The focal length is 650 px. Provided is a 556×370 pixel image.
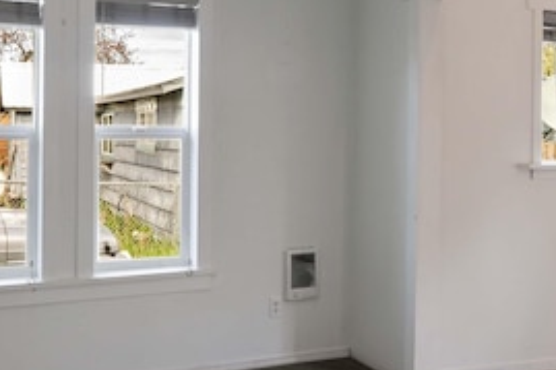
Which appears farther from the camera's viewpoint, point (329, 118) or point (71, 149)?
point (329, 118)

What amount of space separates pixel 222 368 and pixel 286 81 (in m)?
1.77

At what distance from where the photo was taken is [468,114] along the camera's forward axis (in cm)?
420

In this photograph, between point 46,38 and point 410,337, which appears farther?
point 410,337

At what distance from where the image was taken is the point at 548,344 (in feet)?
15.0

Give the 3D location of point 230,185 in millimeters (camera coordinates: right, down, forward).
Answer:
(-298, -5, 3922)

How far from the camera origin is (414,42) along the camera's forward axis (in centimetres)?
386

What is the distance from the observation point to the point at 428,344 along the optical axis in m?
4.01

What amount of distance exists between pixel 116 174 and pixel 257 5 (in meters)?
1.33

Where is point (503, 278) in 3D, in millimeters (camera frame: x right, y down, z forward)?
(1292, 540, 4386)

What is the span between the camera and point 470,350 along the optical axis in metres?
4.28

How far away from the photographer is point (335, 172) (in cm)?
431

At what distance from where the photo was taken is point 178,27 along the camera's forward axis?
3697 millimetres

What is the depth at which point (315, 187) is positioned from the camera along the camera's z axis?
424 centimetres

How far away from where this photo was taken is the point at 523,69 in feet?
14.4

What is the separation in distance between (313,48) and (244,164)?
2.83 ft

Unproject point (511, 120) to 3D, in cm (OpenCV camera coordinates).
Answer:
(136, -41, 436)

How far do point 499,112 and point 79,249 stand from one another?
2.63m

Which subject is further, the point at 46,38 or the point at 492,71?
the point at 492,71

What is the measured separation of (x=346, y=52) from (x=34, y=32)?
1.98m

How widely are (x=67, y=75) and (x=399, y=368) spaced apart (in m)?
2.51
